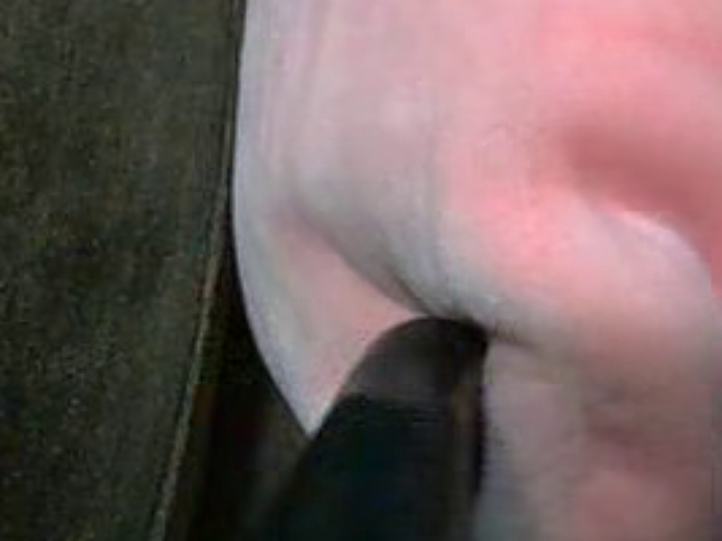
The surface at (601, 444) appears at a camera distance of 7.9 cm.
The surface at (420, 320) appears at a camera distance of 8.9 cm.
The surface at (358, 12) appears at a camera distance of 11.1 cm.
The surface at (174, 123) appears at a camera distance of 24.5 cm.
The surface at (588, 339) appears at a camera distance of 7.7 cm.
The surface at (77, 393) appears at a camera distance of 23.6 cm.
